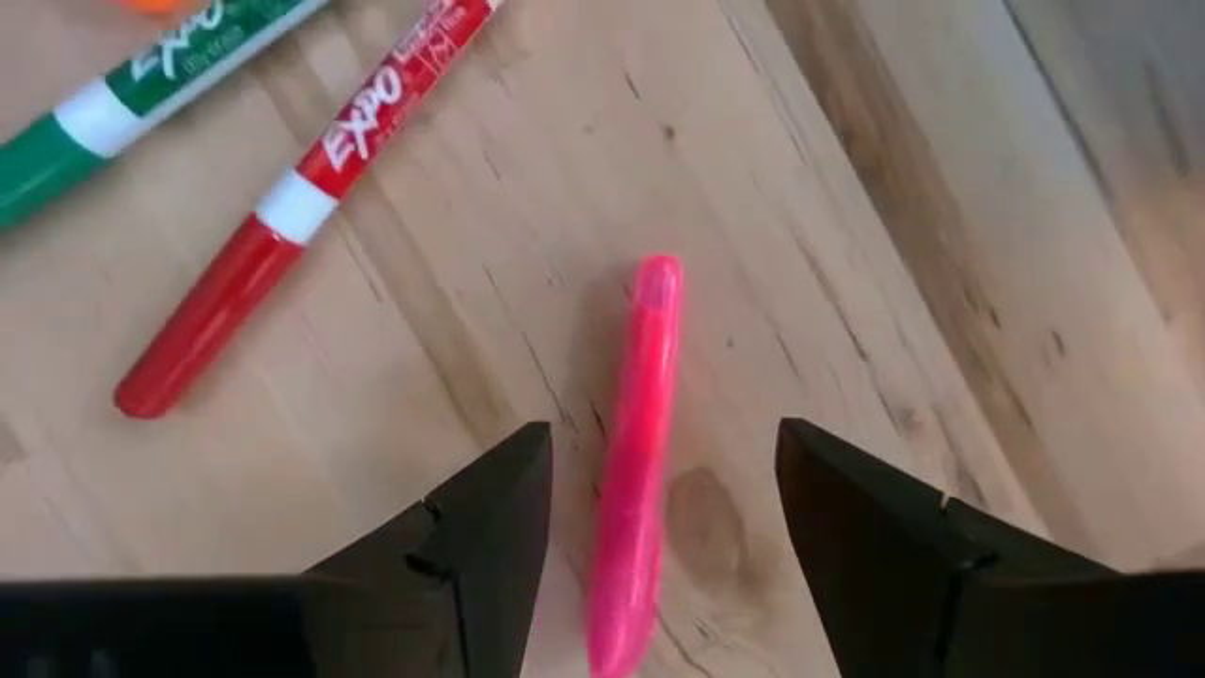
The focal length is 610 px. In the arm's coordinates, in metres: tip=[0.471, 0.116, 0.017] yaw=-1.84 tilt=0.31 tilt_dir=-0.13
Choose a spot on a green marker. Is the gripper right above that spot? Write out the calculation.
Green marker: at (142, 85)
Going straight down, the gripper lands at: (671, 423)
Error right in the image ≈ -0.102 m
Error up in the image ≈ 0.066 m
Image right, in the arm's axes = (cos(yaw), sin(yaw)) = (cos(-1.84), sin(-1.84)) = (-0.266, -0.964)
Image up, in the arm's axes = (-sin(yaw), cos(yaw)) = (0.964, -0.266)
Move = error right × image right + error up × image up = -0.102 × (-0.266, -0.964) + 0.066 × (0.964, -0.266) = (0.091, 0.081) m
Target = tip + move = (0.471, 0.116) + (0.091, 0.081) = (0.562, 0.197) m
Distance to move = √(0.091² + 0.081²) = 0.122 m
Lined up (within 0.02 m)? 0.122 ≥ 0.02, so no
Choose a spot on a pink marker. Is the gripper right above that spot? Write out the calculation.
Pink marker: at (635, 452)
Going straight down, the gripper lands at: (671, 423)
Error right in the image ≈ -0.008 m
Error up in the image ≈ -0.006 m
Image right, in the arm's axes = (cos(yaw), sin(yaw)) = (cos(-1.84), sin(-1.84)) = (-0.266, -0.964)
Image up, in the arm's axes = (-sin(yaw), cos(yaw)) = (0.964, -0.266)
Move = error right × image right + error up × image up = -0.008 × (-0.266, -0.964) + (-0.006) × (0.964, -0.266) = (-0.004, 0.009) m
Target = tip + move = (0.471, 0.116) + (-0.004, 0.009) = (0.467, 0.125) m
Distance to move = √((-0.004)² + 0.009²) = 0.010 m
Lined up (within 0.02 m)? 0.010 < 0.02, so yes
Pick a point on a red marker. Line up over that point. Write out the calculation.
Red marker: at (285, 217)
Going straight down, the gripper lands at: (671, 423)
Error right in the image ≈ -0.075 m
Error up in the image ≈ 0.040 m
Image right, in the arm's axes = (cos(yaw), sin(yaw)) = (cos(-1.84), sin(-1.84)) = (-0.266, -0.964)
Image up, in the arm's axes = (-sin(yaw), cos(yaw)) = (0.964, -0.266)
Move = error right × image right + error up × image up = -0.075 × (-0.266, -0.964) + 0.040 × (0.964, -0.266) = (0.059, 0.062) m
Target = tip + move = (0.471, 0.116) + (0.059, 0.062) = (0.530, 0.178) m
Distance to move = √(0.059² + 0.062²) = 0.086 m
Lined up already (within 0.02 m)? 0.086 ≥ 0.02, so no
